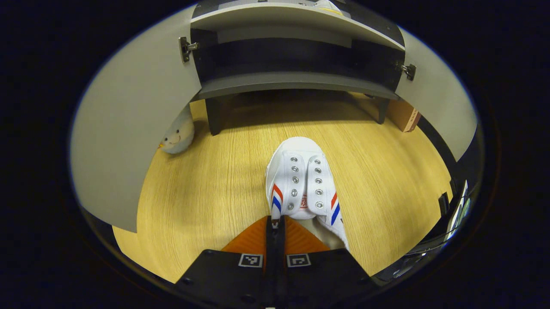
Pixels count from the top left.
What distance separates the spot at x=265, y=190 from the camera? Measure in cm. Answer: ~21 cm
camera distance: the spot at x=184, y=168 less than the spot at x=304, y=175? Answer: Nope
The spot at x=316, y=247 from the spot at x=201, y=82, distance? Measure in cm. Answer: ~36 cm
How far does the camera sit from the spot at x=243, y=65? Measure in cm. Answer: ~30 cm
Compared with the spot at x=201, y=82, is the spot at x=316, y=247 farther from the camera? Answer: Nope
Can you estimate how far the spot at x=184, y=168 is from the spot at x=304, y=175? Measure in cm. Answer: ~24 cm
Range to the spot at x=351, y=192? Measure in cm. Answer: ~21 cm
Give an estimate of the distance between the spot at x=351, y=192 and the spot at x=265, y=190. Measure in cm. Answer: ~15 cm
